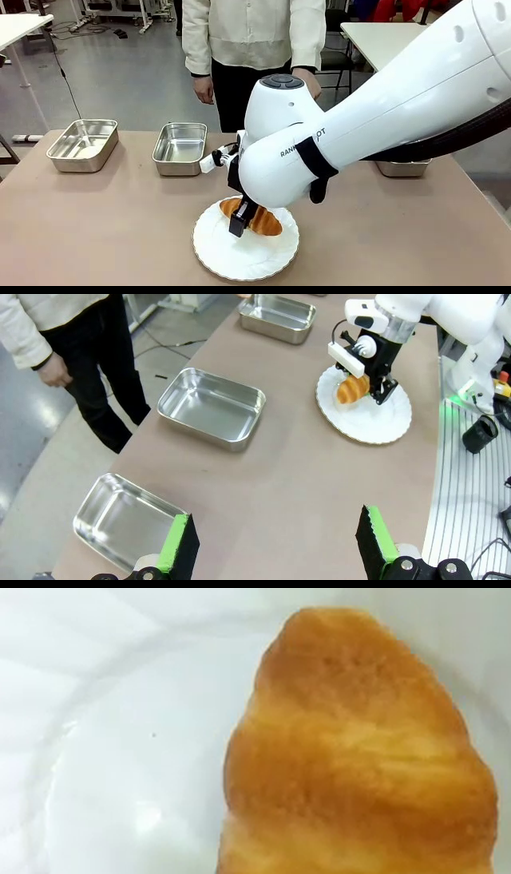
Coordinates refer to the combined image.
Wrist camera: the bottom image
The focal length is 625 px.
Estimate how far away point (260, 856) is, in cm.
9.6
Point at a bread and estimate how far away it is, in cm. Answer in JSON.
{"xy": [360, 847], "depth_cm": 9.2}
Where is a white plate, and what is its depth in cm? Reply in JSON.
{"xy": [85, 732], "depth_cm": 15.3}
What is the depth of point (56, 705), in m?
0.149
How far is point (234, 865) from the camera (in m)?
0.097
